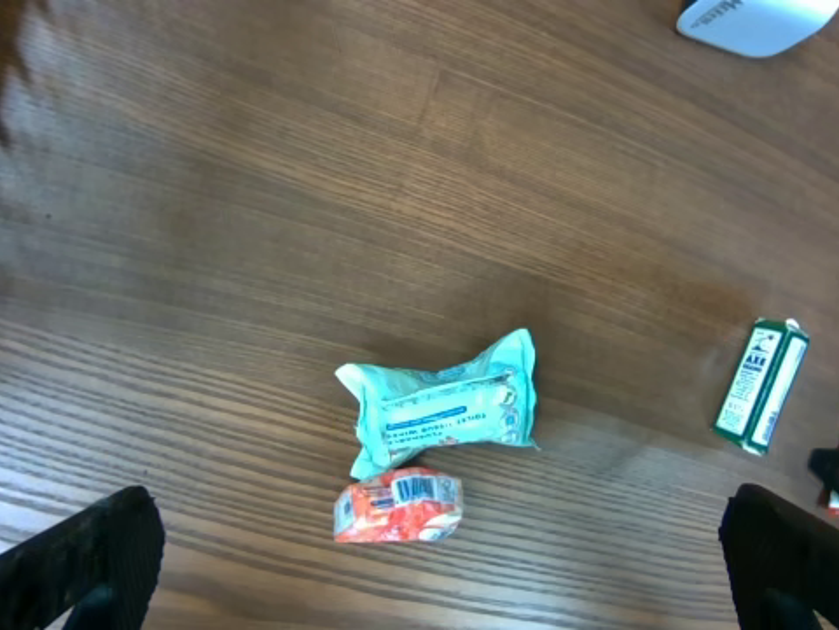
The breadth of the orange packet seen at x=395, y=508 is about 40 millimeters.
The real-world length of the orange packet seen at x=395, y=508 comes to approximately 73 millimeters.
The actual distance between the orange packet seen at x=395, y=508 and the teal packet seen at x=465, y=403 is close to 73 millimeters.
